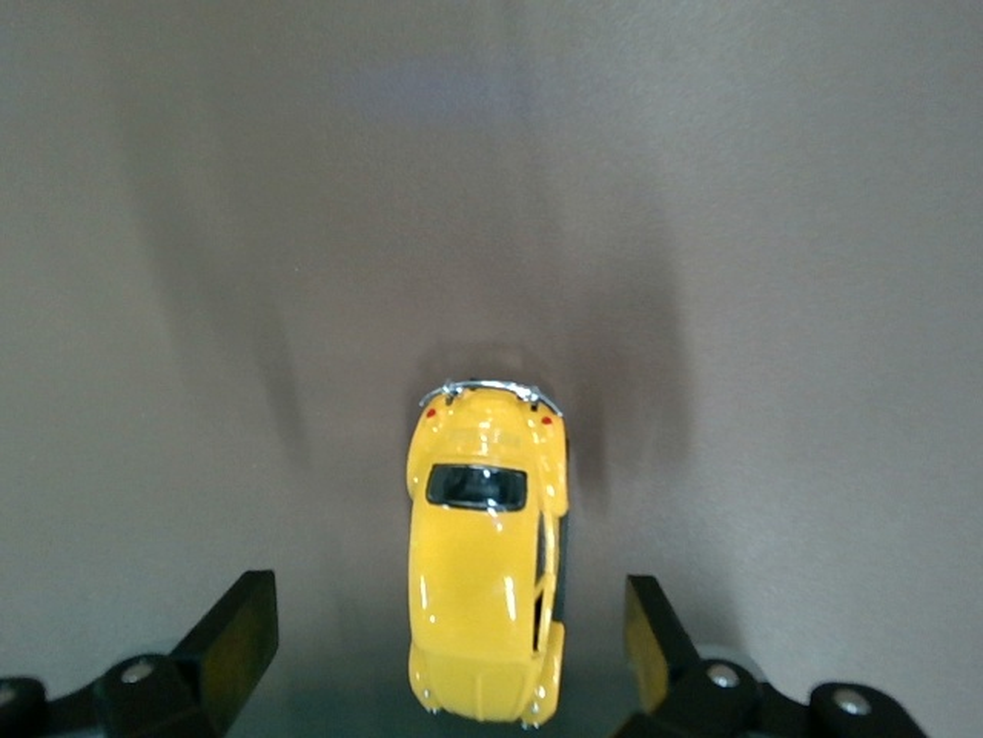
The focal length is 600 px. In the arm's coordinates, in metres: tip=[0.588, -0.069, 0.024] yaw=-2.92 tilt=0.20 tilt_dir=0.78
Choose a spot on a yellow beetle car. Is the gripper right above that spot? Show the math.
Yellow beetle car: pixel (487, 555)
Going straight down, the gripper lands at: (456, 587)
Offset right in the image ≈ 0.011 m
Offset up in the image ≈ 0.015 m
Image right, in the arm's axes = (cos(yaw), sin(yaw)) = (cos(-2.92), sin(-2.92)) = (-0.976, -0.220)
Image up, in the arm's axes = (-sin(yaw), cos(yaw)) = (0.220, -0.976)
Move = offset right · image right + offset up · image up = 0.011 · (-0.976, -0.220) + 0.015 · (0.220, -0.976) = (-0.007, -0.017) m
Goal = tip + move = (0.588, -0.069) + (-0.007, -0.017) = (0.581, -0.086) m
Distance to move = √((-0.007)² + (-0.017)²) = 0.018 m
Lined up (within 0.02 m)? 0.018 < 0.02, so yes
